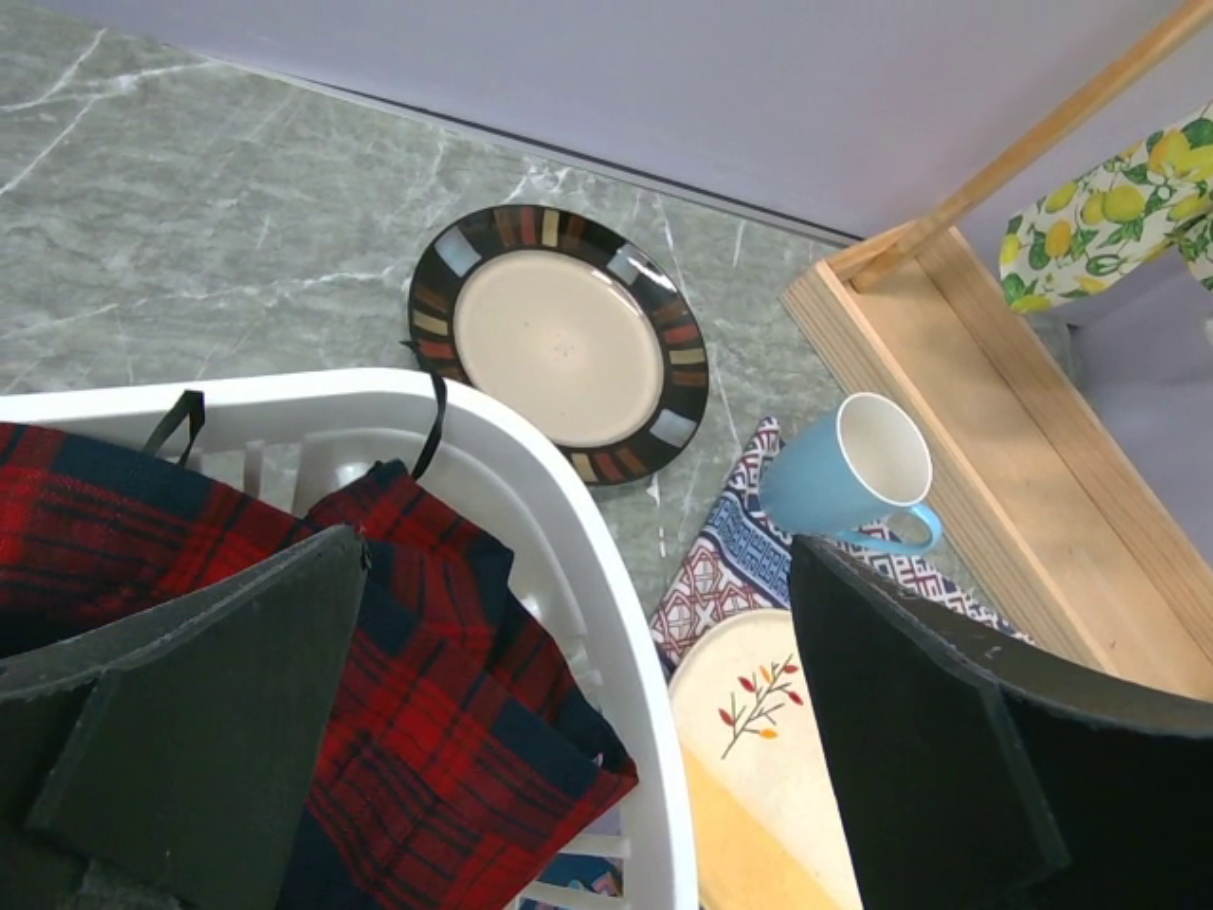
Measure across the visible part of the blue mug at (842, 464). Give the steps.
Real size ≈ 10.1 cm
Edge pixels: (781, 452), (929, 483)
Size in the image = √((929 − 781)² + (483 − 452)²) = 151 px
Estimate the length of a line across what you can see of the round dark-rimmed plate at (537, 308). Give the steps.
Real size ≈ 22.5 cm
Edge pixels: (436, 238), (697, 426)
Size in the image = √((697 − 436)² + (426 − 238)²) = 322 px
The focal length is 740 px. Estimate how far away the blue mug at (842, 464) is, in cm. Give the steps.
Distance from the camera = focal length × real size ÷ size in the image = 740 × 10.1 ÷ 151 = 49.5 cm
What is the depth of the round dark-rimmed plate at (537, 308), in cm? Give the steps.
Distance from the camera = focal length × real size ÷ size in the image = 740 × 22.5 ÷ 322 = 51.7 cm
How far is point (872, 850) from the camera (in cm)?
10.2
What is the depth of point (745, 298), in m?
0.655
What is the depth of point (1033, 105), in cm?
63.7
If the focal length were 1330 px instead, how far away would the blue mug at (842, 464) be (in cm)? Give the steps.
Distance from the camera = focal length × real size ÷ size in the image = 1330 × 10.1 ÷ 151 = 89.0 cm
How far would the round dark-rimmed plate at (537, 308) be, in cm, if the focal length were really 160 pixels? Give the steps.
Distance from the camera = focal length × real size ÷ size in the image = 160 × 22.5 ÷ 322 = 11.2 cm
